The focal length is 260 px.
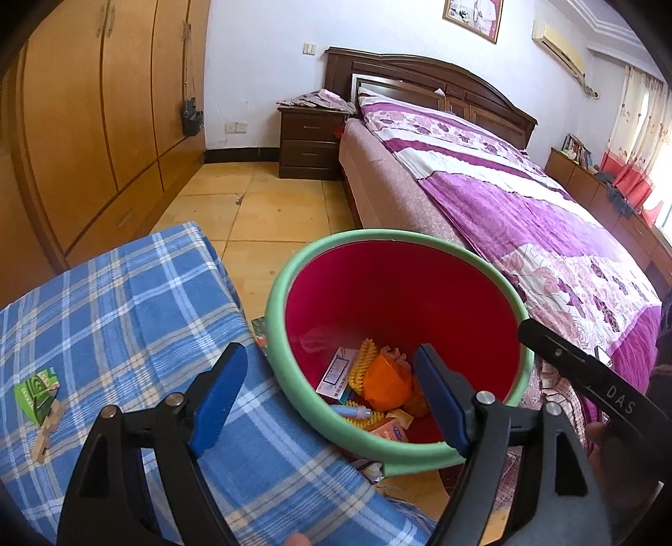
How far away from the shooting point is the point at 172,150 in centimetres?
117.1

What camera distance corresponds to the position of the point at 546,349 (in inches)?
4.64

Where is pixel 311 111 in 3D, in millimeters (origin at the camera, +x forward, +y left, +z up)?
(1397, 150, 1021)

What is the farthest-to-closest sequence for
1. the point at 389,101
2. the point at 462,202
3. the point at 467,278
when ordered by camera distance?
the point at 389,101 > the point at 462,202 > the point at 467,278

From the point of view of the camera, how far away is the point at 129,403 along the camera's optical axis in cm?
13.5

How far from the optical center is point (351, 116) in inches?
59.90

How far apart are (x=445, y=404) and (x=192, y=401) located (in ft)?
0.281

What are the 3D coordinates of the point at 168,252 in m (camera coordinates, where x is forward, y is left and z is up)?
(0.264, 0.201, 0.025)

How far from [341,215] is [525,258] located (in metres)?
1.119

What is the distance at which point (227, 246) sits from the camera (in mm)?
1127

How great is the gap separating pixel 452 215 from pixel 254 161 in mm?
1785

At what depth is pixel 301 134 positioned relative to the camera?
150.3 cm

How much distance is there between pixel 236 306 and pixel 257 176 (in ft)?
5.549

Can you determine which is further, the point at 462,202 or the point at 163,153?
the point at 163,153

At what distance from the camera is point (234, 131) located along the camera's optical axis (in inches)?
66.85

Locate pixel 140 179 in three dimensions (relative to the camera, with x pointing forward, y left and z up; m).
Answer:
(0.902, 0.921, 0.449)

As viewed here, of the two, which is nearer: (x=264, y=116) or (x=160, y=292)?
(x=160, y=292)

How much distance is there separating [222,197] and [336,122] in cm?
86.4

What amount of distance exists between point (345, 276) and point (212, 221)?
119.9 cm

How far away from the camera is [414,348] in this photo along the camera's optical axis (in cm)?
38.4

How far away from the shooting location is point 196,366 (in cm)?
17.4

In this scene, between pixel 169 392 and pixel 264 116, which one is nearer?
pixel 169 392

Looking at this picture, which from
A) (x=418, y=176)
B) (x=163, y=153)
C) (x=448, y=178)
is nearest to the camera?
(x=448, y=178)
